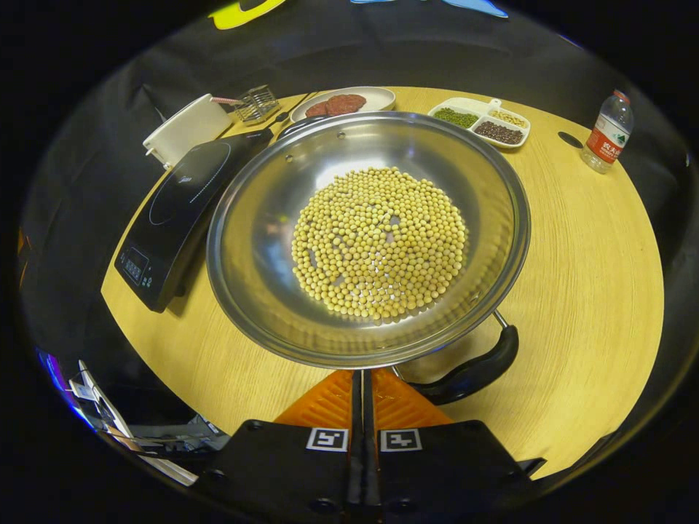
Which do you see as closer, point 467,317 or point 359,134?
point 467,317

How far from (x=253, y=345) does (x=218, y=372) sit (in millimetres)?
68

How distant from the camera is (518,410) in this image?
0.404 feet

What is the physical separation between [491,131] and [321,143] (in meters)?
0.260

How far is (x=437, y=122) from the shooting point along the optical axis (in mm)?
164

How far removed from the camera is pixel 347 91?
0.386 m

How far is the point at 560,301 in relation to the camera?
15.4cm

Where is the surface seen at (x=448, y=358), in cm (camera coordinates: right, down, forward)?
(8.2, 9.2, 16.7)

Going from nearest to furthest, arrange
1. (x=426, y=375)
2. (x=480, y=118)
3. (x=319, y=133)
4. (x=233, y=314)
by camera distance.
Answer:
1. (x=233, y=314)
2. (x=426, y=375)
3. (x=319, y=133)
4. (x=480, y=118)

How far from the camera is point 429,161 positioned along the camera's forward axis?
192mm

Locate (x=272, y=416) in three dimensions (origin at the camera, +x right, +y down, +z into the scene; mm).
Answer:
(-81, 175, 177)

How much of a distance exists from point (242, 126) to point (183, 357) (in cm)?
60.7

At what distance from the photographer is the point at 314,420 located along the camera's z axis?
0.252 feet

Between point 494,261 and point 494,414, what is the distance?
0.152m

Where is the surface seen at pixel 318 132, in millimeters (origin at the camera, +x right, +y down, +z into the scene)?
(-34, -150, 204)

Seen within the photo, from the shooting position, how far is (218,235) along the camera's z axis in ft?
0.569

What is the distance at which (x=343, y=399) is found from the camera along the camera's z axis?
9.3 cm

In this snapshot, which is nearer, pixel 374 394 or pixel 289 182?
pixel 374 394

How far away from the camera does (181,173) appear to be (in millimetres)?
334

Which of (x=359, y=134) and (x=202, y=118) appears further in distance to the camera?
(x=202, y=118)

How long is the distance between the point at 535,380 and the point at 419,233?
0.189 metres

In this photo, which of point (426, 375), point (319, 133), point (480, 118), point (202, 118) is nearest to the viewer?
point (426, 375)

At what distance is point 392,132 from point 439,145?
4.9 cm
